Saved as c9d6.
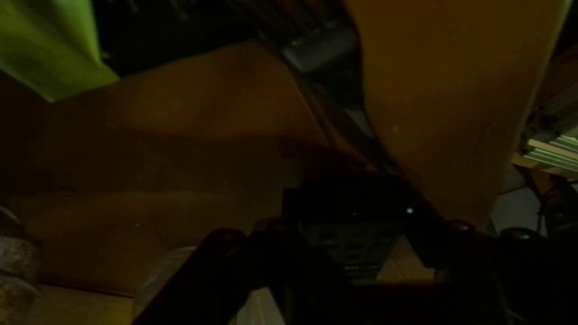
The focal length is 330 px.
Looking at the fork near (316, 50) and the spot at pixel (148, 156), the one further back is the spot at pixel (148, 156).
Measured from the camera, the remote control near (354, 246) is 16.3cm away.
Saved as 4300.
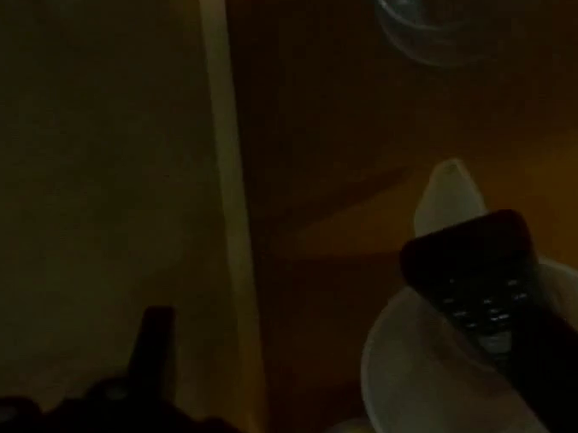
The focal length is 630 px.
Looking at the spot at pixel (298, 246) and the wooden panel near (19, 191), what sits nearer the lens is the wooden panel near (19, 191).
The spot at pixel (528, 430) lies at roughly 38.7cm from the camera.
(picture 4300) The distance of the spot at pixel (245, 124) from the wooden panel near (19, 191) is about 23.5cm.
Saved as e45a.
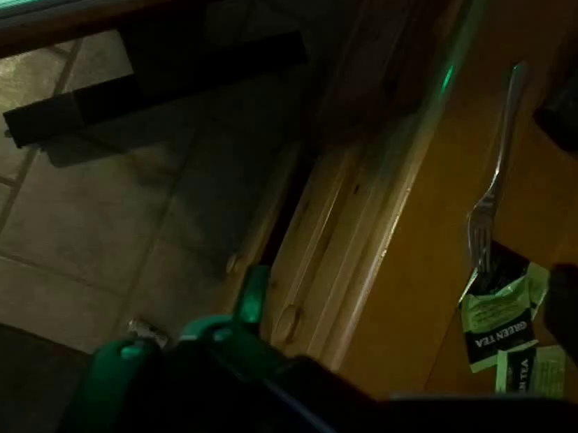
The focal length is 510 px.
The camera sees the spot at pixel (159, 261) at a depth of 126.9cm.
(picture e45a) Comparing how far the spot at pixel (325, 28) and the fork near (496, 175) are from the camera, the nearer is the fork near (496, 175).
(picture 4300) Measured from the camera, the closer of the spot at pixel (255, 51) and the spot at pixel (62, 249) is the spot at pixel (62, 249).
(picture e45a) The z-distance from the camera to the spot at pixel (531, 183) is 43.7cm.
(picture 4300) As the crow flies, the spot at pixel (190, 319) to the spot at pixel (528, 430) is 21.5cm.
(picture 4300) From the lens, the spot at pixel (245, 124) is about 47.4cm away.
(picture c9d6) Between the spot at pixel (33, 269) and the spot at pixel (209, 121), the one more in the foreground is the spot at pixel (209, 121).
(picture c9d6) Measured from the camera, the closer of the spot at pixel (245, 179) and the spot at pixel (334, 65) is the spot at pixel (334, 65).
